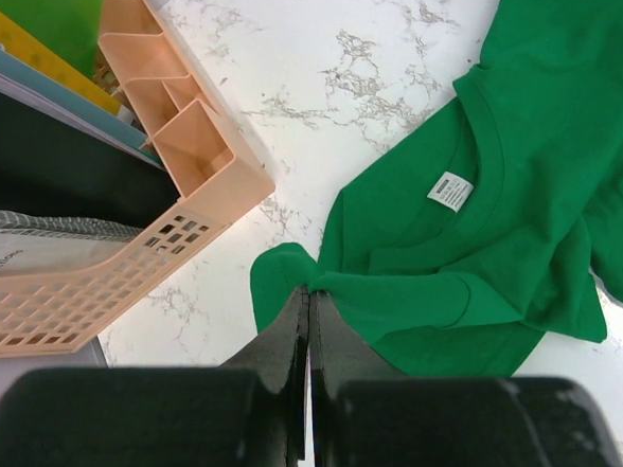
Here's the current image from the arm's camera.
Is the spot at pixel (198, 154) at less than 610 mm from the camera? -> Yes.
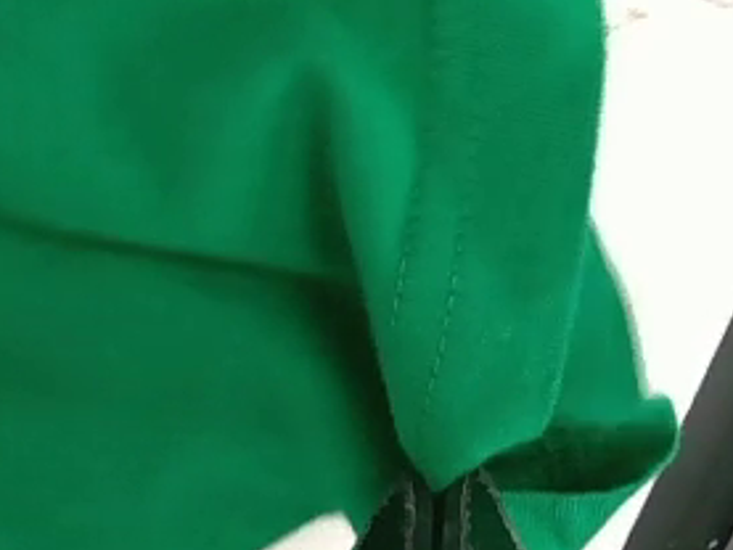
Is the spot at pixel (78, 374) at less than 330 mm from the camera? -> Yes.
